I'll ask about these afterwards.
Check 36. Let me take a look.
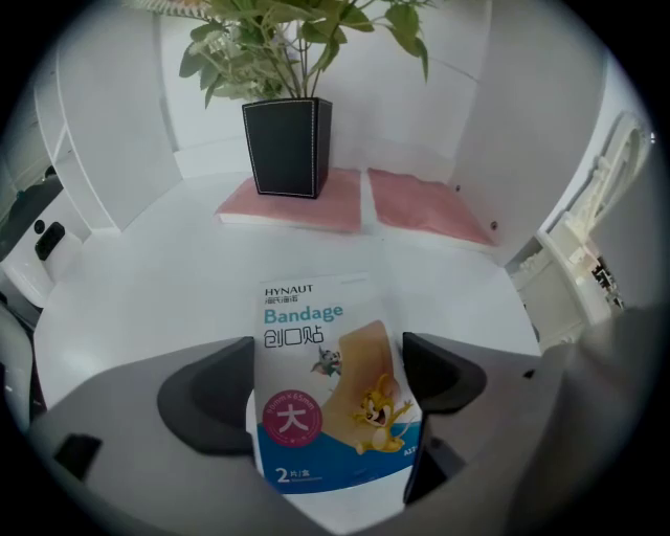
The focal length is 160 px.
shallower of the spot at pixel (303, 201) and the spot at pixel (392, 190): the spot at pixel (303, 201)
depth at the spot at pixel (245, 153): 28 cm
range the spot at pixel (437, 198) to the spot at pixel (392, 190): 9 cm
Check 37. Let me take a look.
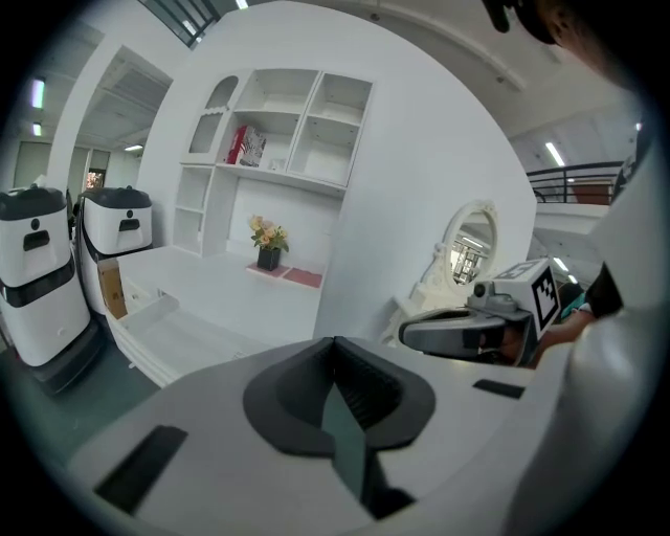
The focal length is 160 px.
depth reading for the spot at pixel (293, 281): 81 cm
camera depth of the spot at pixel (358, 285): 102 cm
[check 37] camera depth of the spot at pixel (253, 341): 41 cm
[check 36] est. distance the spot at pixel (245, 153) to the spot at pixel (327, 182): 22 cm
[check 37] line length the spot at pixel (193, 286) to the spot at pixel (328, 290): 74 cm
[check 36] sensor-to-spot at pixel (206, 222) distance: 18 cm
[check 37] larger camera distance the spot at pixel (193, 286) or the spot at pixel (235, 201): the spot at pixel (235, 201)
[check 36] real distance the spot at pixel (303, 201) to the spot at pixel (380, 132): 23 cm
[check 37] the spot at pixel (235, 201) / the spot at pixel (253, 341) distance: 92 cm
